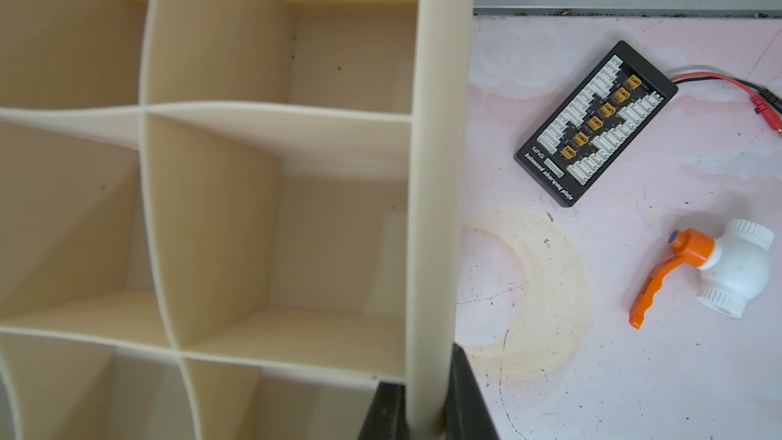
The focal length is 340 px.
The forward distance from the fingertips along the tool axis to the black connector board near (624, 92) is 0.25m.
For pointing at the black connector board, the required shift in the wrist image is up.
To reach the black connector board, the hand has to go right.
